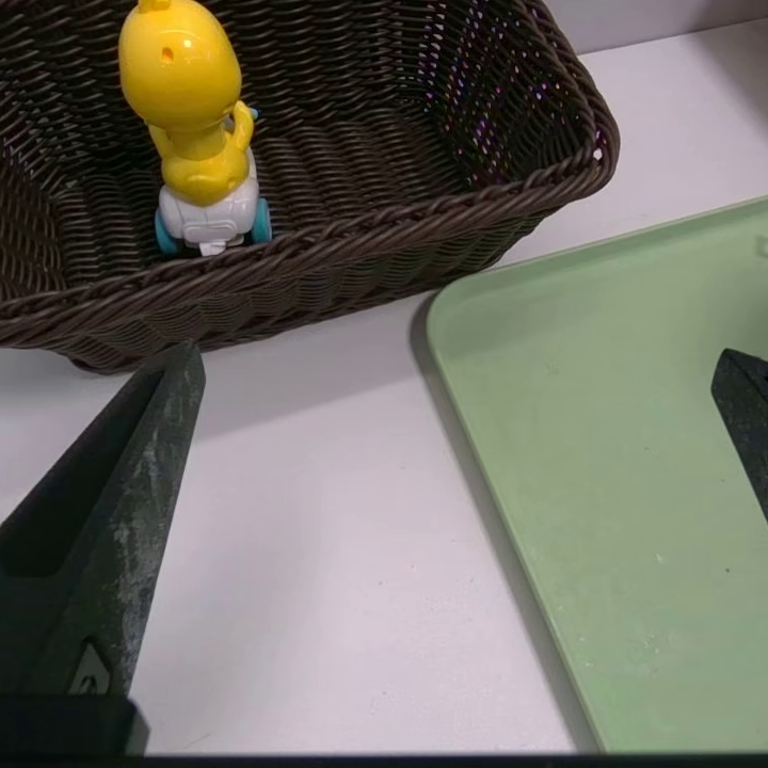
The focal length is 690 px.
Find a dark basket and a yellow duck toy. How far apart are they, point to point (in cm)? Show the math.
Dark basket: pixel (434, 137), depth ≈ 41.8 cm
Yellow duck toy: pixel (178, 65), depth ≈ 28.2 cm
Difference in the image plane ≈ 11.3 cm
Depth difference = 41.8 − 28.2 = 13.6 cm
Straight-line distance = √(difference in the image plane² + depth difference²) = √(11.3² + 13.6²) = 17.7 cm
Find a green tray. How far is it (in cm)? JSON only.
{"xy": [577, 337], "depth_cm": 36.1}
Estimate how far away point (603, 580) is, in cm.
30.0
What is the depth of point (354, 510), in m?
0.317
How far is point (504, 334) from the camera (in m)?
0.361
